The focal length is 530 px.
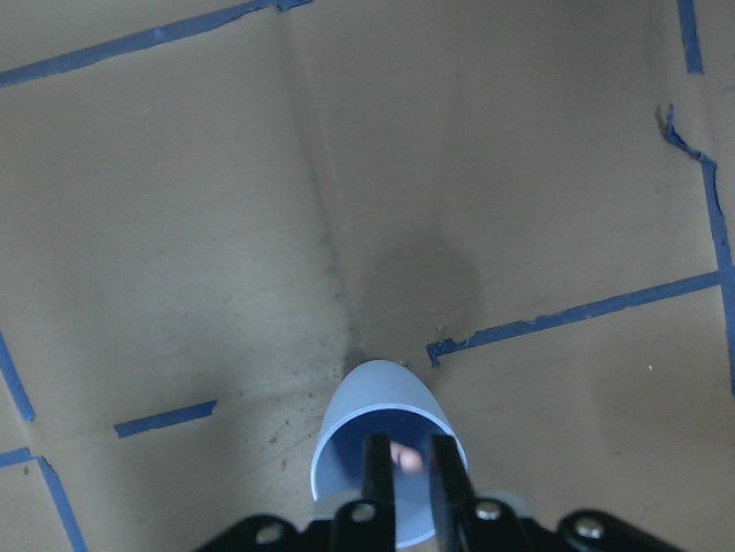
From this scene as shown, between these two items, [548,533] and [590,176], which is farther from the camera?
[590,176]

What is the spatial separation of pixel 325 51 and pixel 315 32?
12 mm

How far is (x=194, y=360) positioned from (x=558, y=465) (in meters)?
0.264

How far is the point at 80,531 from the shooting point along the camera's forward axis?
0.378 m

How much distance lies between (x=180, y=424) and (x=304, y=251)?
0.149 m

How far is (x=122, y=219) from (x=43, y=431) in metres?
0.161

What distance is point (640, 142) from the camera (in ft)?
1.110

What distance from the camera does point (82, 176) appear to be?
1.098 feet

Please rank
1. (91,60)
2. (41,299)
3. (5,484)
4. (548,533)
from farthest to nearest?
1. (5,484)
2. (41,299)
3. (91,60)
4. (548,533)

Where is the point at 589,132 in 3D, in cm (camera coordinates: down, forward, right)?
(-8.8, 33.7, 13.7)

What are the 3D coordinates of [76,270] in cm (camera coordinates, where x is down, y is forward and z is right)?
(-0.1, 34.5, -19.4)

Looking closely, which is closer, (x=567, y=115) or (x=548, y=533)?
(x=548, y=533)

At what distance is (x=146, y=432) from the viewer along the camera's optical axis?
0.366m

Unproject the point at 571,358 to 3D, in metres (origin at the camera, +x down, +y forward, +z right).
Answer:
(0.059, 0.362, 0.134)

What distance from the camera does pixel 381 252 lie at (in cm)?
34.7

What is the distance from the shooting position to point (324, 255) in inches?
13.65

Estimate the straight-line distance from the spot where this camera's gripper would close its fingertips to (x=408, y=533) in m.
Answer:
0.135

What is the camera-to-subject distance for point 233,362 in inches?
14.10

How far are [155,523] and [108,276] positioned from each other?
7.10 inches

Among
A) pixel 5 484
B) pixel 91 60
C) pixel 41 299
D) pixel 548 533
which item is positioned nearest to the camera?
pixel 548 533

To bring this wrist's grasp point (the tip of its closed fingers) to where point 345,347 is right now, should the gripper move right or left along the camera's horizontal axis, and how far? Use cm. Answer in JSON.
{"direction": "left", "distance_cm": 3.1}

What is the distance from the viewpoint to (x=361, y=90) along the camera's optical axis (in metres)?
0.329

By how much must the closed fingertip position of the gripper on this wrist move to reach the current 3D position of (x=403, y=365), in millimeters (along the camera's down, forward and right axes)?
(3, 201, 9)

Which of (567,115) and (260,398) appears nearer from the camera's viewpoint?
(567,115)

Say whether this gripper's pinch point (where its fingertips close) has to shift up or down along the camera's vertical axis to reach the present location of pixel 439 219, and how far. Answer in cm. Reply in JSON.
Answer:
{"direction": "up", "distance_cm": 9.5}

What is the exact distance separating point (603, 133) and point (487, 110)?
7.6 cm

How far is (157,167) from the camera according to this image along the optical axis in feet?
1.098
